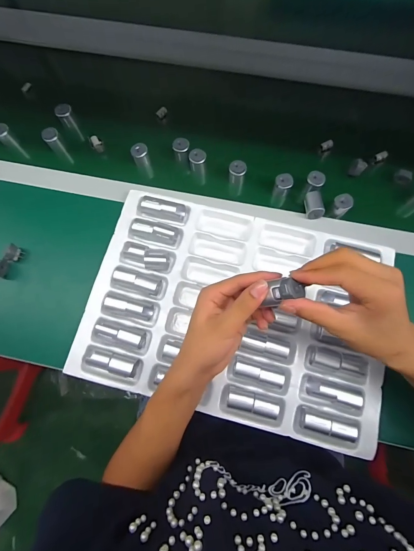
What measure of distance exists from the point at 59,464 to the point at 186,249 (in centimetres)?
109.4

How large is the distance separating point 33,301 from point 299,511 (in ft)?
1.773

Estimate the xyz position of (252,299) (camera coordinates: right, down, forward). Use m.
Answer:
(0.047, 0.024, 0.289)

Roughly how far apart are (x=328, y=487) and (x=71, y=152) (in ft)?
2.326

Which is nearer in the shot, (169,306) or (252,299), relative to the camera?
(252,299)

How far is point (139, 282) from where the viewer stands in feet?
1.458

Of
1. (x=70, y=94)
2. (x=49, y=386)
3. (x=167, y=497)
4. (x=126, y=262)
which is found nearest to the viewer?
(x=167, y=497)

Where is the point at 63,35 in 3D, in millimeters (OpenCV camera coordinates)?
(-279, -468, 553)

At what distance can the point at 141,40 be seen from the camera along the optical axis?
617 millimetres

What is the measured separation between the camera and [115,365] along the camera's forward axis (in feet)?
1.348

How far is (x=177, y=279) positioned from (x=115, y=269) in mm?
100

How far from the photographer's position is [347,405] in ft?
1.303

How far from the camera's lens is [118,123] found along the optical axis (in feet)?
2.154

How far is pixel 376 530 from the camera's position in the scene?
0.274m

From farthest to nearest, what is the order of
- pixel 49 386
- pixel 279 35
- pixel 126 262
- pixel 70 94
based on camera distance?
pixel 279 35, pixel 49 386, pixel 70 94, pixel 126 262

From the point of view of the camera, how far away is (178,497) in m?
0.324

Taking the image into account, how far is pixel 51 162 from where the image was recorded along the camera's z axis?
613mm

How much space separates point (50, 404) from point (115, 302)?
90.0 centimetres

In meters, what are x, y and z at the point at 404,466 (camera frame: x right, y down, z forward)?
(0.283, 0.273, 0.406)

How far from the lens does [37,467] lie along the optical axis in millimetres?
1054

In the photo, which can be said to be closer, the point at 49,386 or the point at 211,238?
the point at 211,238

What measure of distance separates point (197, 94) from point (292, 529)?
0.788m

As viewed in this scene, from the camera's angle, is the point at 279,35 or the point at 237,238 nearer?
the point at 237,238
